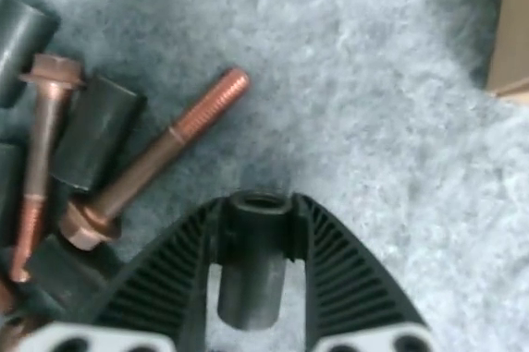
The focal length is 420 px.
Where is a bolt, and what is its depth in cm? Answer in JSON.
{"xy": [160, 154], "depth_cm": 12.9}
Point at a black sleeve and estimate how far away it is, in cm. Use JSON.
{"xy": [252, 264], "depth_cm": 11.1}
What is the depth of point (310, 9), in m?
0.14
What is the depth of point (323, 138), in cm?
13.3
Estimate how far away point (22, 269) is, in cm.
13.3
